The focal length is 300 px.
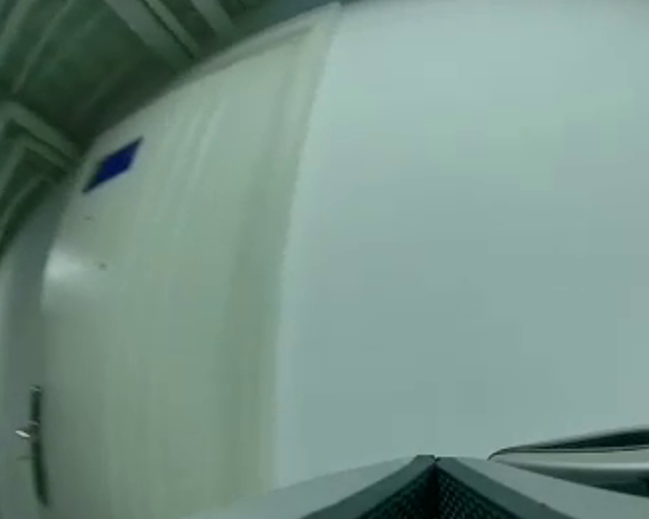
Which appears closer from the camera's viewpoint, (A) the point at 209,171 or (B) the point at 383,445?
(B) the point at 383,445

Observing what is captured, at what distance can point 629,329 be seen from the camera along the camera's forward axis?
0.195 m

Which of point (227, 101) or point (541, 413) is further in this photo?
point (227, 101)

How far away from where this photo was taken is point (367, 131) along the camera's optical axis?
455 millimetres

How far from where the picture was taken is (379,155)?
0.424 meters

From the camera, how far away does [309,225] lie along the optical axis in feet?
1.419

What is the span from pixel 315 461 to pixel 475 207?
35.6cm

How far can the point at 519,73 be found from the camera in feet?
1.232

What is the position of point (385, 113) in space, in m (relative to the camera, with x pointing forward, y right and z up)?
(0.455, 0.083, 0.230)

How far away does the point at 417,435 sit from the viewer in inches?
10.49

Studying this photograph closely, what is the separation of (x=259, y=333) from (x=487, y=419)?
0.995 feet

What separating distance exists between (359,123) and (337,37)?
32.6cm

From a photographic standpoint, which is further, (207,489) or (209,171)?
(209,171)

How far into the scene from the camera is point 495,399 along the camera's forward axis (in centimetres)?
24.1

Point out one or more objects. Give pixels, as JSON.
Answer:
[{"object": "handle", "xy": [35, 441]}]

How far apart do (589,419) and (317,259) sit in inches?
14.51

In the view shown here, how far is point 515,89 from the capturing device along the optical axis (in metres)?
0.366

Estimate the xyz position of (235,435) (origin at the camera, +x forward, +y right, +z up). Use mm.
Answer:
(374, -131, -226)
